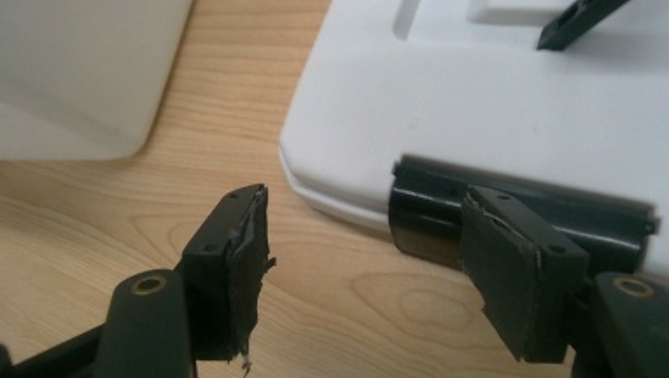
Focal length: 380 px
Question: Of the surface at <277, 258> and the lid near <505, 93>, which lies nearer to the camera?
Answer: the lid near <505, 93>

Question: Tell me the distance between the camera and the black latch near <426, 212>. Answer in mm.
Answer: 119 millimeters

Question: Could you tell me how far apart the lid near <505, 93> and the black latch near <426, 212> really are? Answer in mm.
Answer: 46 millimeters

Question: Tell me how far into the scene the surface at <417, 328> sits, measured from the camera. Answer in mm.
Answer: 135 millimeters

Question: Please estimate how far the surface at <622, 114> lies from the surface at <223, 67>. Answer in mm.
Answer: 184 millimeters

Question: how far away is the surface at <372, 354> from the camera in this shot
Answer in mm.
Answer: 138 millimeters

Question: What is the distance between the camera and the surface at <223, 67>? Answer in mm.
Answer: 212 millimeters

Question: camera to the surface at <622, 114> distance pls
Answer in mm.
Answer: 107 millimeters

